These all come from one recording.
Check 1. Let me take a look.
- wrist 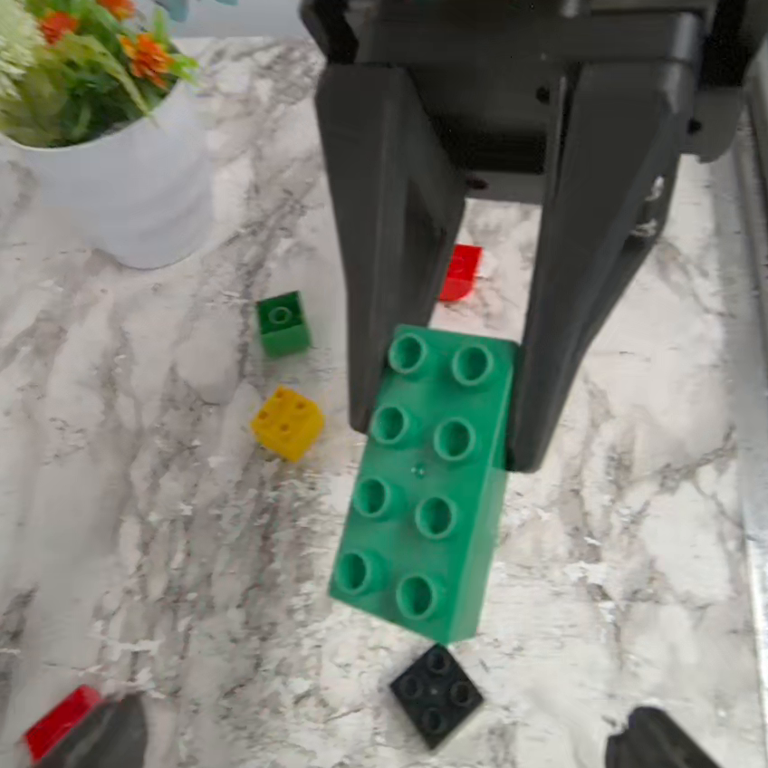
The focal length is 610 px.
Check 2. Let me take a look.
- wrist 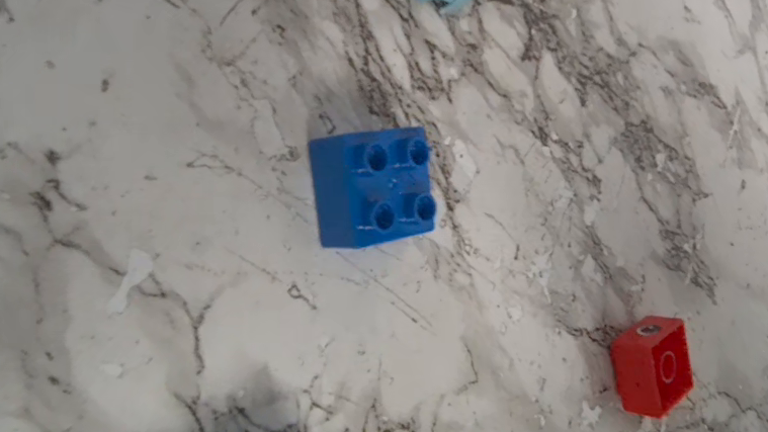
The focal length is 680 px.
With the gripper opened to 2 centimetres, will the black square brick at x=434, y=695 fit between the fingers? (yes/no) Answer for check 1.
No
